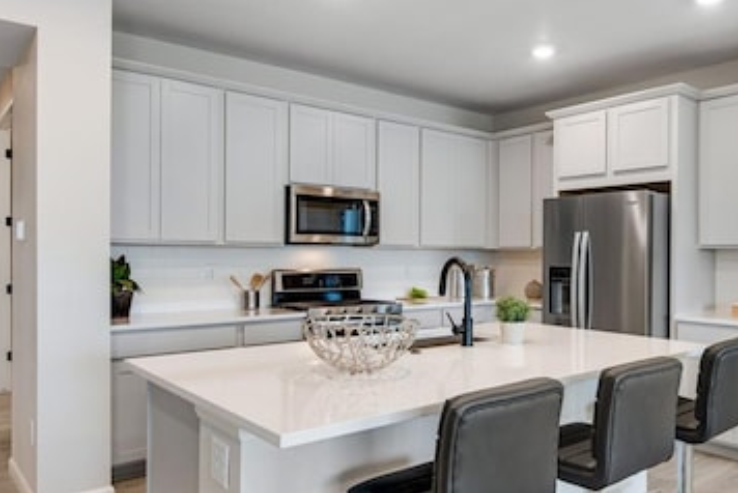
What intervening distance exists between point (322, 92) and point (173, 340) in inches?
92.1

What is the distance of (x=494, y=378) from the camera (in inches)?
73.7

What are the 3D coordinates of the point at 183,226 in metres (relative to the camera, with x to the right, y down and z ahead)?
(-1.14, -0.12, 4.23)

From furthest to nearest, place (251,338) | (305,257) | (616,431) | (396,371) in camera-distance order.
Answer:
(305,257) → (251,338) → (396,371) → (616,431)

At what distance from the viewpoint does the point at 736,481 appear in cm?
322

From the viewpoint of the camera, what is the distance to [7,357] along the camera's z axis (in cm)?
609

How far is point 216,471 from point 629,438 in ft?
3.87

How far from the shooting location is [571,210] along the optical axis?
4.36m

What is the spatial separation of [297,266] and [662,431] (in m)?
3.50

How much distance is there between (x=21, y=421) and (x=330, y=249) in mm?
2320

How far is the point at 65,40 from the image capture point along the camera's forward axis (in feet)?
11.0

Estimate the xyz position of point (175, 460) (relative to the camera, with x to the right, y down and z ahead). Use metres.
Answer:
(-0.61, 0.70, 2.15)

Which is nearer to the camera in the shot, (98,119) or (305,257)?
(98,119)

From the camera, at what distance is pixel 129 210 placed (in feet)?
13.3

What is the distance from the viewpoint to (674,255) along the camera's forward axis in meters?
3.88

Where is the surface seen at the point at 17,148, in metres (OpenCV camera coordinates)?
(-1.91, -0.54, 3.88)

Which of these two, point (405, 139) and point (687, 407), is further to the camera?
point (405, 139)

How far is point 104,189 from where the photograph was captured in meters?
3.43

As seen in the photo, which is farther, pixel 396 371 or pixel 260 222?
pixel 260 222

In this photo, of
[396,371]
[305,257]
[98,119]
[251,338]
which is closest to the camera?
[396,371]

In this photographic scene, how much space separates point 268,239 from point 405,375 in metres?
2.76

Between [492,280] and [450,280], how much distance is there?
433mm

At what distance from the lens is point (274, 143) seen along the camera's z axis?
456 cm
